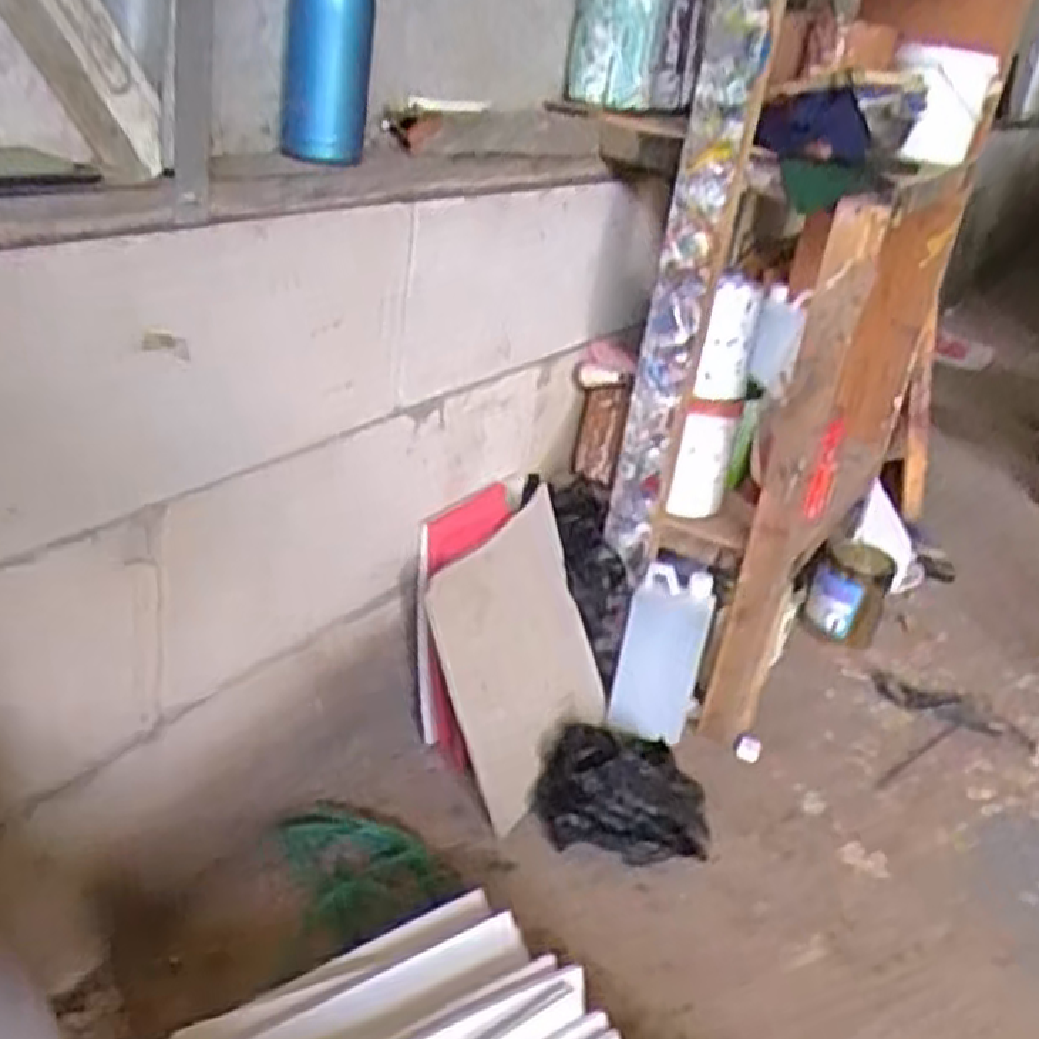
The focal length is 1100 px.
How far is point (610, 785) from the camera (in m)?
1.189
